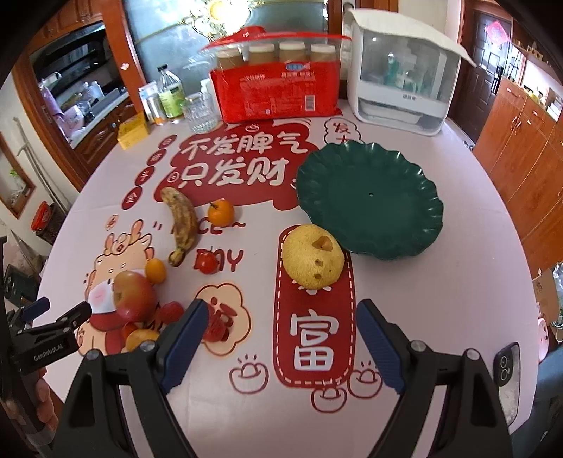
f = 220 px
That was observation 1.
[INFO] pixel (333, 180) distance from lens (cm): 33
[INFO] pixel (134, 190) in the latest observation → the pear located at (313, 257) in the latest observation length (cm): 41
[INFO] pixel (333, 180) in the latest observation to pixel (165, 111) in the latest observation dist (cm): 55
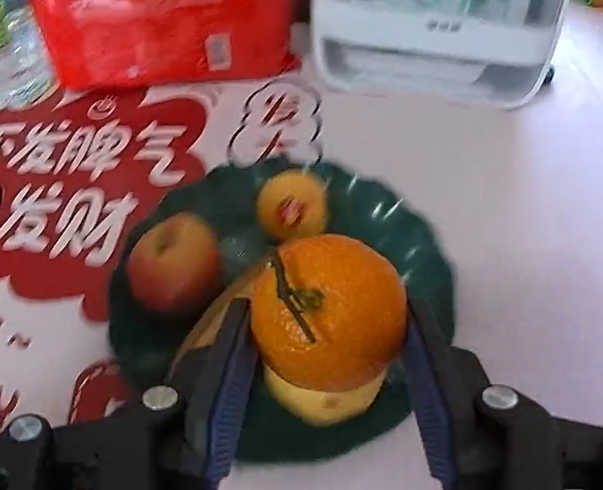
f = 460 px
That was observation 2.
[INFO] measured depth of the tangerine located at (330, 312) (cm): 10
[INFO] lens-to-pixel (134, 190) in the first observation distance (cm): 38
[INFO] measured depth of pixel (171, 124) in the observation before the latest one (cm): 53
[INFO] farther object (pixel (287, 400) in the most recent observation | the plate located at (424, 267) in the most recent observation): plate located at (424, 267) in the most recent observation
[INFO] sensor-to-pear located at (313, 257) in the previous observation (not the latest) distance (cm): 21
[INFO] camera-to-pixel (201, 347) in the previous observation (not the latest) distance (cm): 22
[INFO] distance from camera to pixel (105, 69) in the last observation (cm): 45
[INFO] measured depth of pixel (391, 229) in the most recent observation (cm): 34
